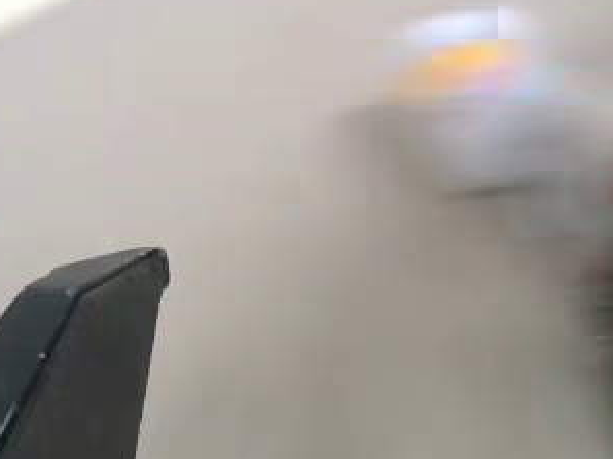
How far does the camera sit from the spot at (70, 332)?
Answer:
~7.5 cm
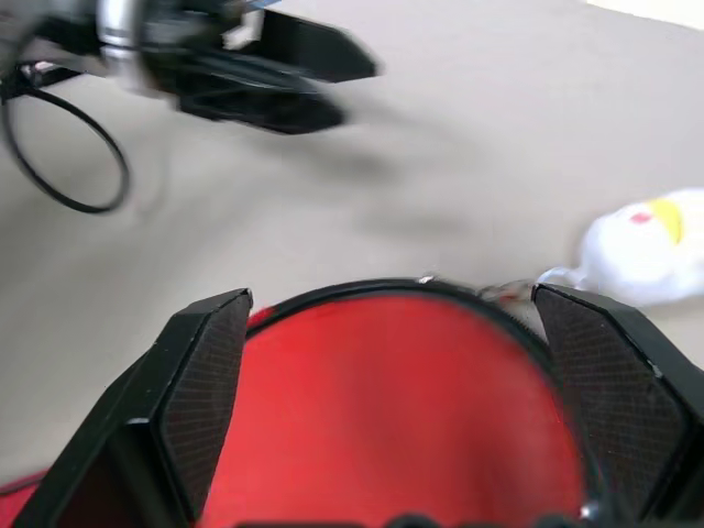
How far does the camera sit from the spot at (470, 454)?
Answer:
~16.7 cm
